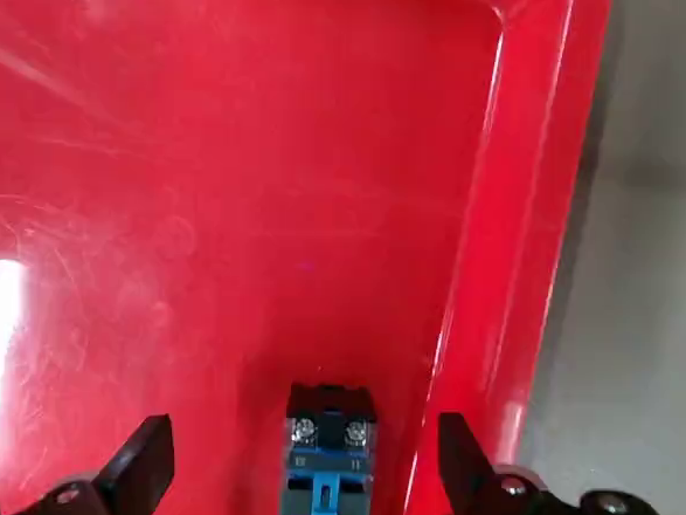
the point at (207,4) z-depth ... 16.8 cm.
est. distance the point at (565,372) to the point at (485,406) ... 5.4 cm.
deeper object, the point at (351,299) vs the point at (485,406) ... The point at (351,299).
